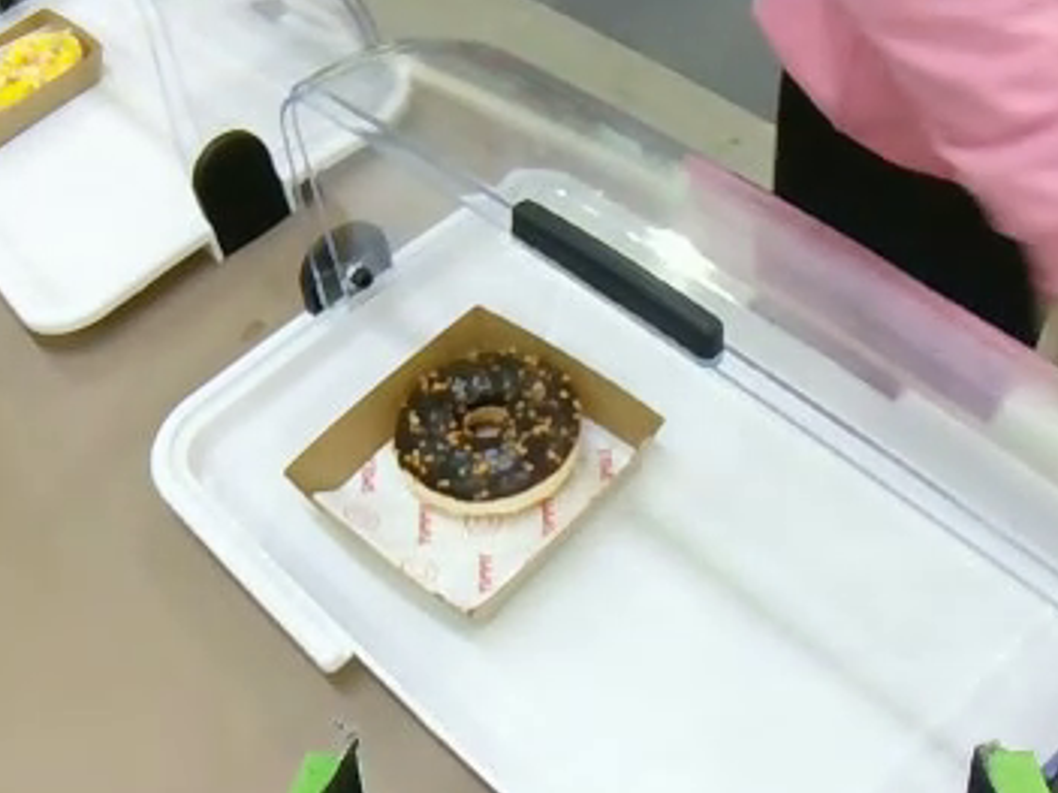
### Give the depth of the donut near (492, 420) relative to the camera. Answer in cm.
53.8 cm

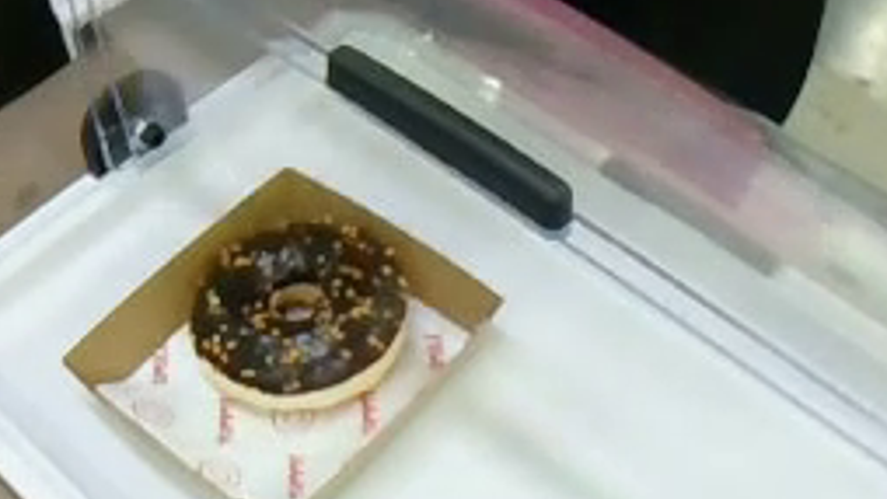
### Give the depth of the donut near (305, 301) relative to the camera. Answer in cm.
53.7 cm

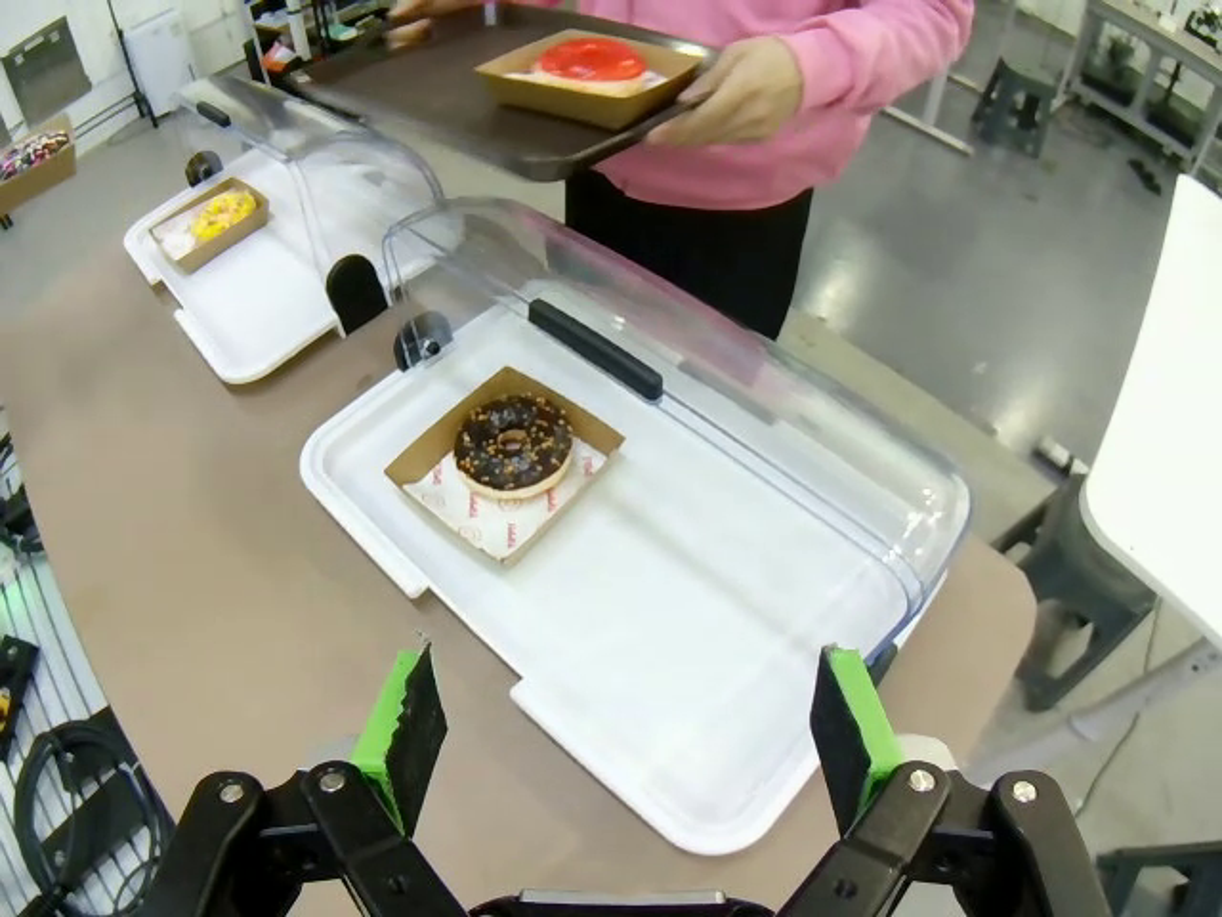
### Give the depth of the donut near (516, 440) relative to the camera. Answer in cm.
53.6 cm

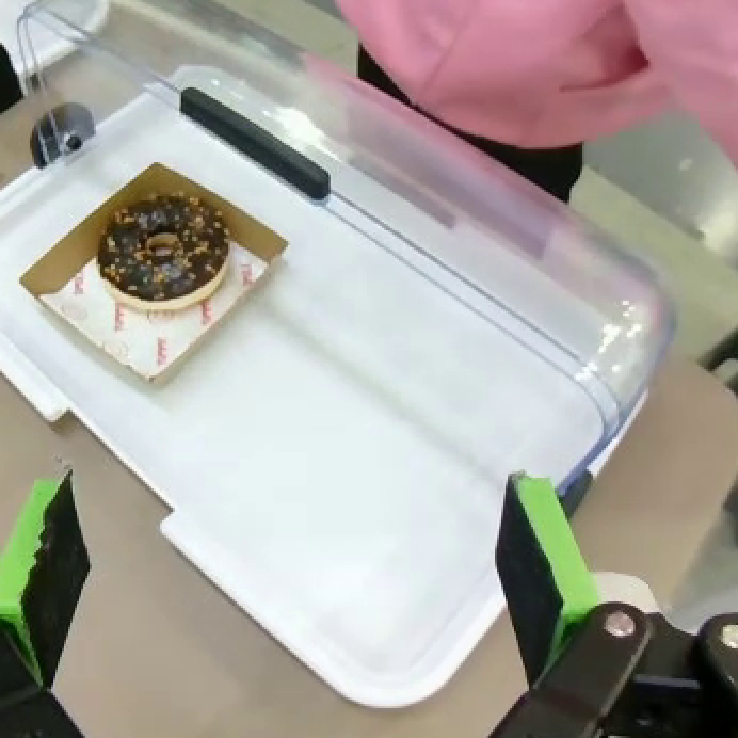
### Give the depth of the brown cardboard box near (62, 274) relative to the camera. Answer in cm.
53.8 cm

